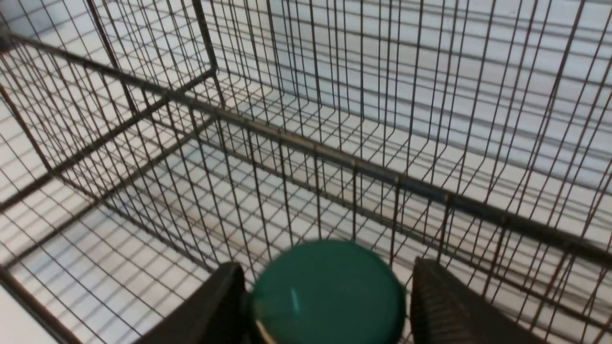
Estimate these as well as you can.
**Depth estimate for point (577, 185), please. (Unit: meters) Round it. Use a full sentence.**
The z-distance from the camera to point (577, 185) is 0.34 m.

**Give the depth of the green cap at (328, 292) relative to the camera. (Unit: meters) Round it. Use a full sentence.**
Along the camera's viewing axis, the green cap at (328, 292) is 0.10 m out.

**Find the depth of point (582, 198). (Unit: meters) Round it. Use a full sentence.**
The depth of point (582, 198) is 0.32 m.

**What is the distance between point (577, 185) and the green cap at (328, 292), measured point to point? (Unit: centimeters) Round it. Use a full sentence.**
The segment joining point (577, 185) and the green cap at (328, 292) has a length of 31 cm.

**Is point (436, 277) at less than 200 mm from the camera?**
yes

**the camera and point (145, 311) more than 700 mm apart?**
no

